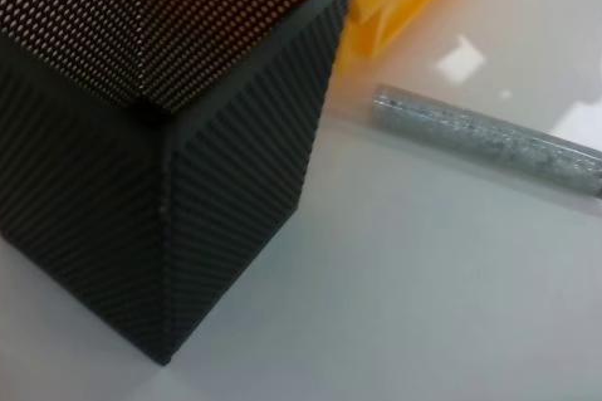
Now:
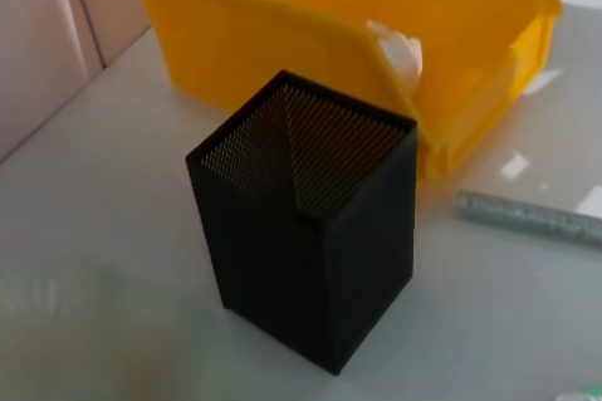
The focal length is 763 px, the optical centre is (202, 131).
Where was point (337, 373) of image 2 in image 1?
[165, 363]
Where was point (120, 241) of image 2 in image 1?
out of view
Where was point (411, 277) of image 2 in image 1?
[297, 207]
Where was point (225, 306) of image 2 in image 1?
[1, 234]
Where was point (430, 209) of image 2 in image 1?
[334, 108]
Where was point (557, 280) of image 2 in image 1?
[507, 231]
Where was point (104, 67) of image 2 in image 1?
out of view
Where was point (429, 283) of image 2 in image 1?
[322, 220]
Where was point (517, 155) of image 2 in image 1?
[464, 44]
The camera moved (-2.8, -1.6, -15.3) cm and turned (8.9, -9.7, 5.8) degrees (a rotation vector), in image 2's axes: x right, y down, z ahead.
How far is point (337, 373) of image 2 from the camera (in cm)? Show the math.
Same point in image 1: (165, 363)
Lens distortion: small
With the camera's turn undone = (165, 363) rotated by (-8.9, 9.7, -5.8) degrees = (328, 499)
Disparity in y = 499 − 373 = 126 px
Pixels from centre = 499 − 131 = 368 px
Depth = (focal length × move down − pixels from centre × move ahead) ÷ disparity = (763 × (-1.6) − 368 × (-15.3)) ÷ 126 = (-1220.8 − (-5630.4)) ÷ 126 = 4409.6 ÷ 126 = 35.0 cm
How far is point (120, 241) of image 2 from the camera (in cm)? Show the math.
Same point in image 1: out of view, so can't triangulate
Estimated depth ≈ 44.4 cm
